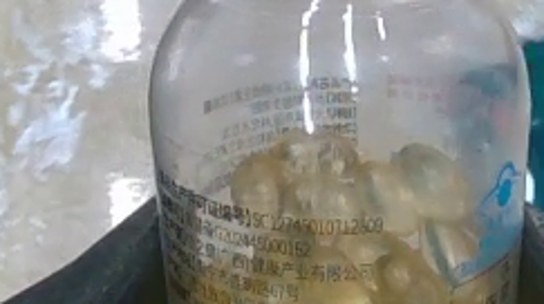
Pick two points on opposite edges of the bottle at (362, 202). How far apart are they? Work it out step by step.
Physical span ≈ 4.6 cm
Edges: (160, 202), (522, 202)
Span in the image = 522 − 160 = 362 px
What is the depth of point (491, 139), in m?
0.106
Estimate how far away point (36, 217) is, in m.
0.299
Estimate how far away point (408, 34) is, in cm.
9.8
